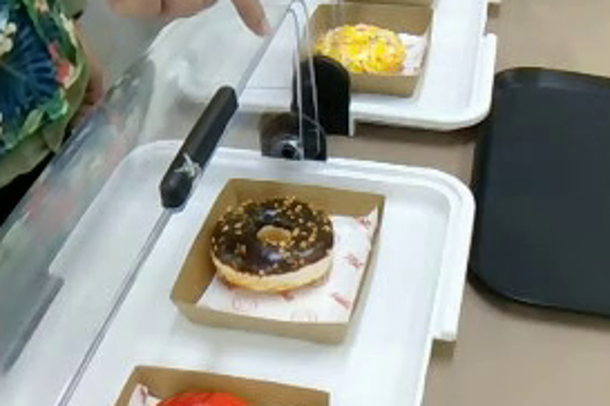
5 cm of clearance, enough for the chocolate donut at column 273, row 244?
no
